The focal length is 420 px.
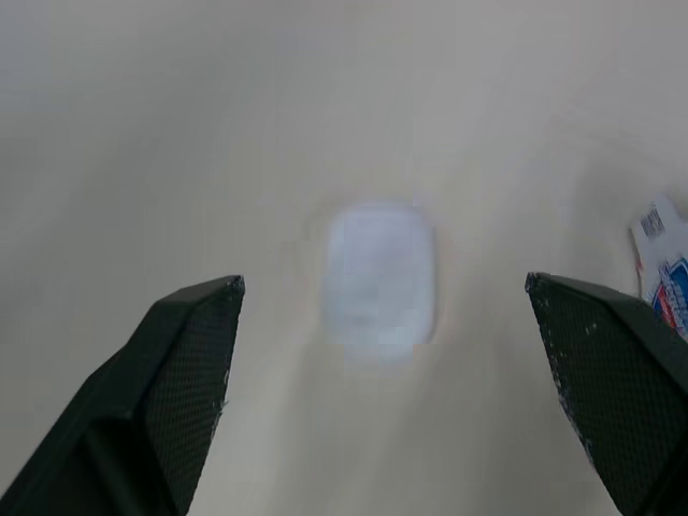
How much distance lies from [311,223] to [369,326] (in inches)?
1.64

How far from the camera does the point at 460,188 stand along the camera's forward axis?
0.470 ft

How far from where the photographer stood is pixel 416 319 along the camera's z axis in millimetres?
123

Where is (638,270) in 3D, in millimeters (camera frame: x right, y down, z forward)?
(88, 3, 126)

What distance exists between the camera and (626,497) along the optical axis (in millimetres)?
66

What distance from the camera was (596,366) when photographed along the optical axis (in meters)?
0.073

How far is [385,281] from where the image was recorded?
5.08 inches

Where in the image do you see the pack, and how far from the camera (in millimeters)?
(667,269), 125 millimeters

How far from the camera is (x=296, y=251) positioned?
0.138 m

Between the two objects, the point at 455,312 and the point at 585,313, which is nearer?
the point at 585,313

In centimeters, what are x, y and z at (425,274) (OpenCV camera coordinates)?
(2.4, 0.4, 12.8)

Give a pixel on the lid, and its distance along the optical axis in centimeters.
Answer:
(381, 275), 13.0 centimeters

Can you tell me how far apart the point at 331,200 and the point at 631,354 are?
103mm

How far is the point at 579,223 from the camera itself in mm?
134

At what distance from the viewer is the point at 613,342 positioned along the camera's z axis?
6.8 centimetres

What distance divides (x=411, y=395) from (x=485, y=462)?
0.024 meters

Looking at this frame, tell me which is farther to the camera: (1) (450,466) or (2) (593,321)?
(1) (450,466)

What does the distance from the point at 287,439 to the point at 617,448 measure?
78 millimetres

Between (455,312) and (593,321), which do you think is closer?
(593,321)
